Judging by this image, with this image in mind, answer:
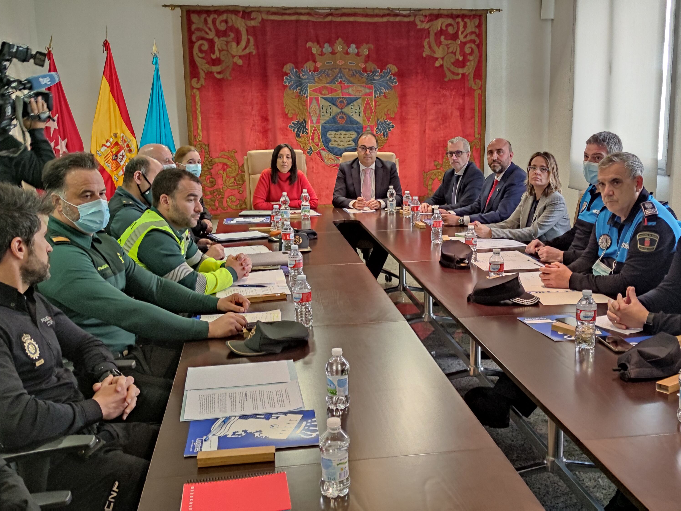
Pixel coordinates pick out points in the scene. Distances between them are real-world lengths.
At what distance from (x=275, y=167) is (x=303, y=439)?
461 centimetres

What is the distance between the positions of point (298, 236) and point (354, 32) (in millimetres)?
4007

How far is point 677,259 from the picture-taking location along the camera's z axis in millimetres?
2593

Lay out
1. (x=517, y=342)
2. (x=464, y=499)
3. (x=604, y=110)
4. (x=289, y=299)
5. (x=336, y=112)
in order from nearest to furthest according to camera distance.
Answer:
(x=464, y=499), (x=517, y=342), (x=289, y=299), (x=604, y=110), (x=336, y=112)

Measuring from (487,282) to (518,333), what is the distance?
44 centimetres

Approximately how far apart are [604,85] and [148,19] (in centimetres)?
437

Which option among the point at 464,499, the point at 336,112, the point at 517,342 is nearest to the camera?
the point at 464,499

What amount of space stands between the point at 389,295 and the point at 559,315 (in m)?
2.92

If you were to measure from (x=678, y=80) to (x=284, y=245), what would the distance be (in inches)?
127

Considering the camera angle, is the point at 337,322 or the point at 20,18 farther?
the point at 20,18

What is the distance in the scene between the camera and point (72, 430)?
1.90 metres

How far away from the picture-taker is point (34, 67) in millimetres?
6974

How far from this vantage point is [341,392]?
1.81 meters

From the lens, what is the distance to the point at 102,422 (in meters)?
2.07

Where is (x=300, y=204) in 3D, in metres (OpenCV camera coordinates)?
(-0.32, -0.42, 6.11)

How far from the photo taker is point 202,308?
2.78 m

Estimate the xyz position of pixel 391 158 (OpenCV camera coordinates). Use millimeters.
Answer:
(464, -877, 6636)

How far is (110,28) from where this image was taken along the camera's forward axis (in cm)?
729

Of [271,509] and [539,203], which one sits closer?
[271,509]

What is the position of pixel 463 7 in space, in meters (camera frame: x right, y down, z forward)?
(1.28, -2.57, 7.51)

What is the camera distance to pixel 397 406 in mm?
1782

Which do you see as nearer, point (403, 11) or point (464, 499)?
point (464, 499)

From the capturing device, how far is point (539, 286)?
2.97 meters
